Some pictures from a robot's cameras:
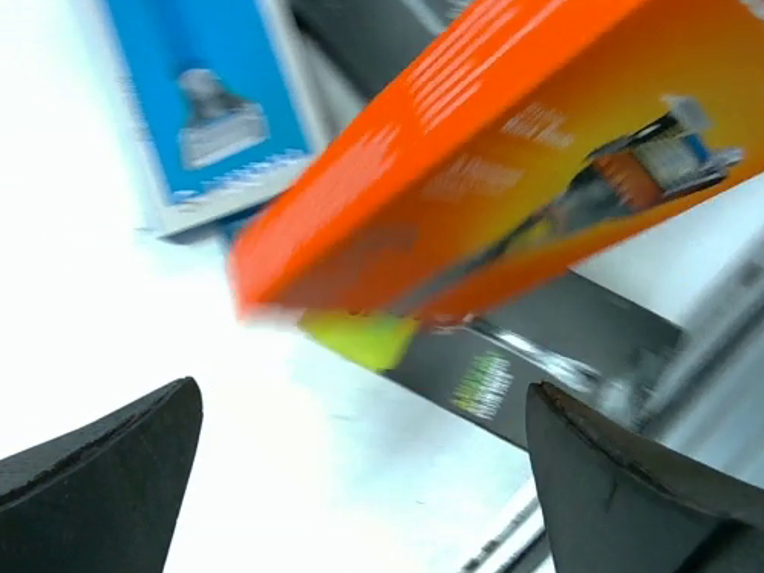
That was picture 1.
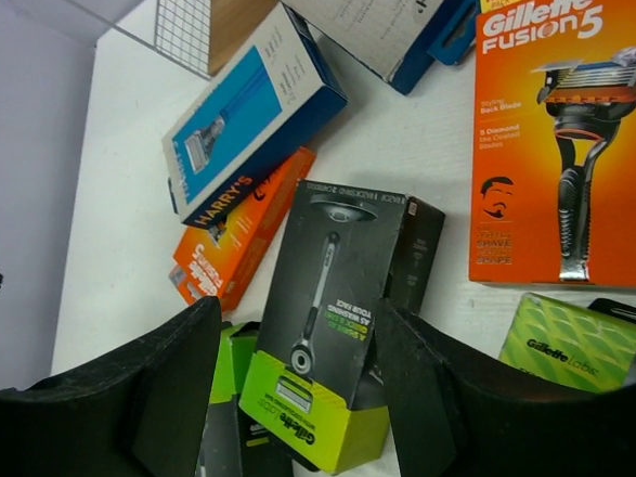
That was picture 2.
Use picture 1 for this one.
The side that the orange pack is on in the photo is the right.
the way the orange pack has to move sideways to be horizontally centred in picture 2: left.
